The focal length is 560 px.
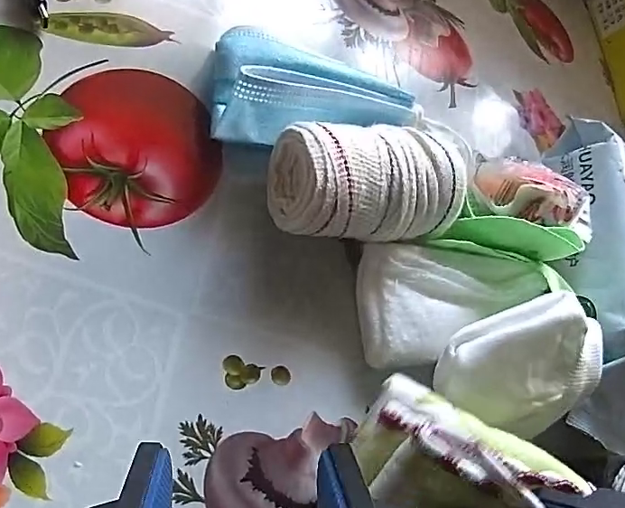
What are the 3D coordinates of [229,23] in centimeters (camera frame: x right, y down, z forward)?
(-3.5, -10.5, 23.6)

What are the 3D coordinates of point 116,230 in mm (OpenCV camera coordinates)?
(-68, -9, 186)

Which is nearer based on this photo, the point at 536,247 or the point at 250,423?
the point at 250,423

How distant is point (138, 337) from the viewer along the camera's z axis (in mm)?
179

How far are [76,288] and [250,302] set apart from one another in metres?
0.063

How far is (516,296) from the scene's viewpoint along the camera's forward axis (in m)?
0.224

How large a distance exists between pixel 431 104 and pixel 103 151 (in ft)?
0.566

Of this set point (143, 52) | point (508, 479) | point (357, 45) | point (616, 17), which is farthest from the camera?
point (616, 17)

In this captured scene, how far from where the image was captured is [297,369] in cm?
20.4

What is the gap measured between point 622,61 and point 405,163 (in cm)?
35.9

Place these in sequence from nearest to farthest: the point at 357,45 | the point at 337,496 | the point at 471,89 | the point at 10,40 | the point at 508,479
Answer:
1. the point at 337,496
2. the point at 508,479
3. the point at 10,40
4. the point at 357,45
5. the point at 471,89

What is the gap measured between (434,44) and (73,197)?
0.732 ft

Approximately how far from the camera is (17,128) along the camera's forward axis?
0.178m

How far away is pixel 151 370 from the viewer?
0.178 m

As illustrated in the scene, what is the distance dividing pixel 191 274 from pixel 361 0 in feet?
0.617

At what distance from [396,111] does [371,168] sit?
46 mm

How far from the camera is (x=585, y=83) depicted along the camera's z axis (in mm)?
400

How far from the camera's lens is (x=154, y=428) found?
173 millimetres

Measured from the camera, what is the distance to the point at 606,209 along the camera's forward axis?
10.32 inches

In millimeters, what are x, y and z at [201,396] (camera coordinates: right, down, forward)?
(-38, 49, 184)

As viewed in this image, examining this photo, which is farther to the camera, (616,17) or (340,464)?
(616,17)

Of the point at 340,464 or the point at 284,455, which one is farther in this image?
the point at 284,455

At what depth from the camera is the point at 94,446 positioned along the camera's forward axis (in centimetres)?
16.2
